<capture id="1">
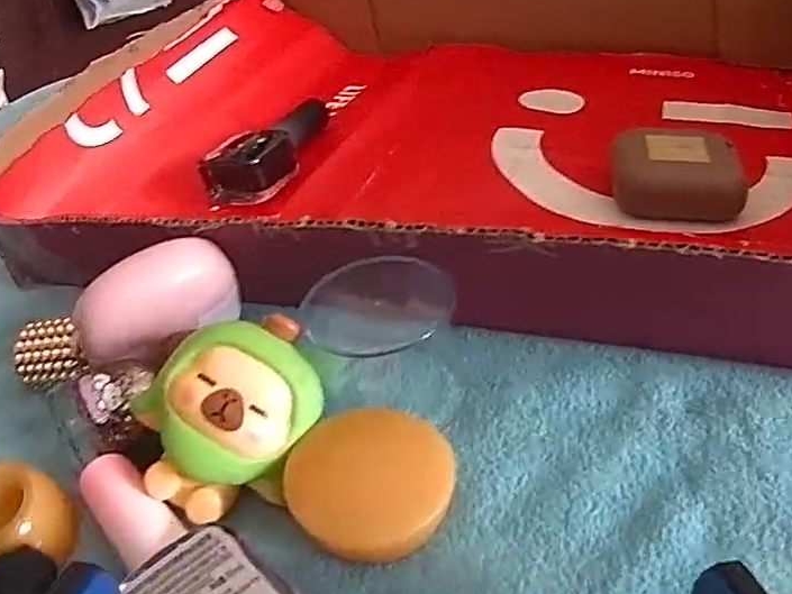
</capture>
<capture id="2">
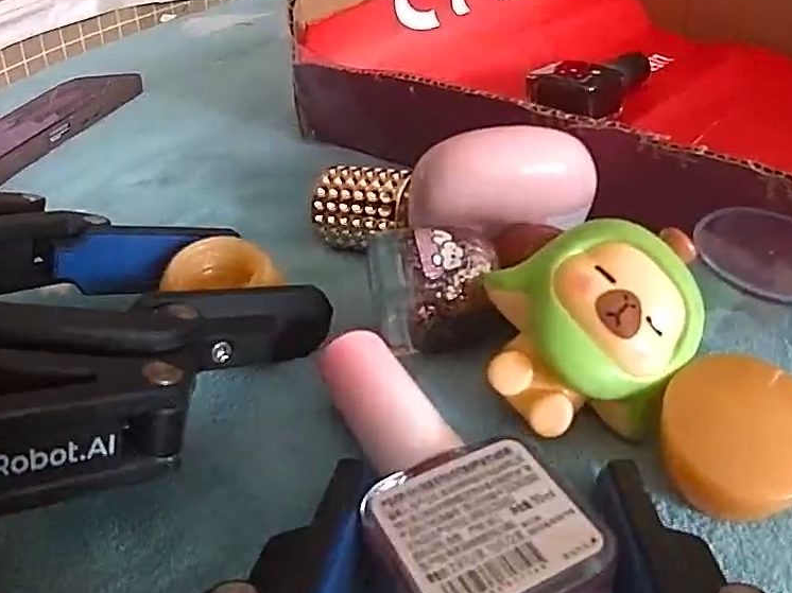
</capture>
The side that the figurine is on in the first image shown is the left.
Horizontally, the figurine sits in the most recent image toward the right.
